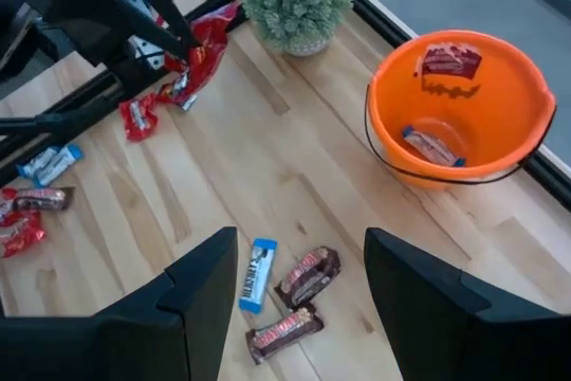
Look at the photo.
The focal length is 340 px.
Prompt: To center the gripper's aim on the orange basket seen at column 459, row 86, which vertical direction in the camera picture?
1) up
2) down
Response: 1)

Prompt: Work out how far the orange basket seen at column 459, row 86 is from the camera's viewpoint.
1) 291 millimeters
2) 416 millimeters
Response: 2)

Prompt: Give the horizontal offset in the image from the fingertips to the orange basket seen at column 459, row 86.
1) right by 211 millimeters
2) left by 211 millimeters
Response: 1)

